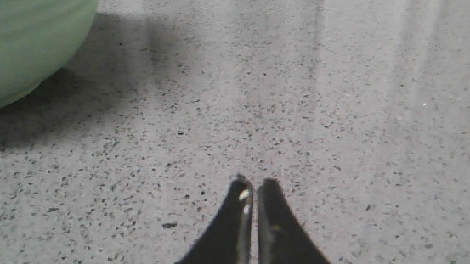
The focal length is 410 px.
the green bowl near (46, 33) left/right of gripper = left
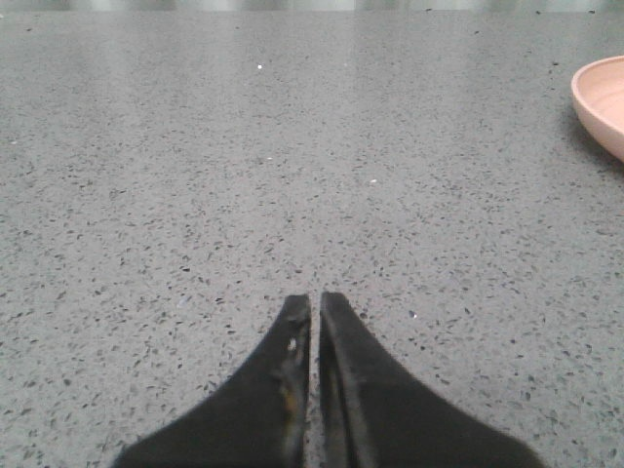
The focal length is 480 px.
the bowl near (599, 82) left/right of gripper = right
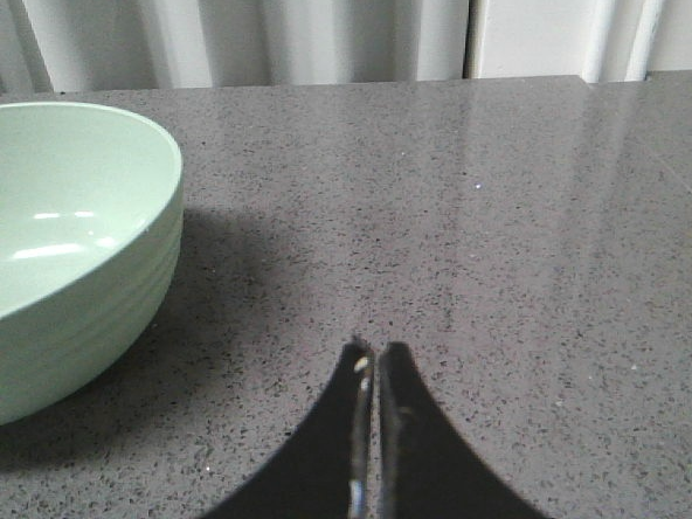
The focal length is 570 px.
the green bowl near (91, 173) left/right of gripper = left
